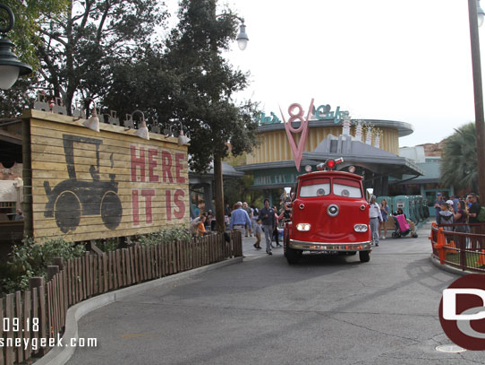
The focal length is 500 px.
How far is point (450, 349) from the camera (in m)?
5.715
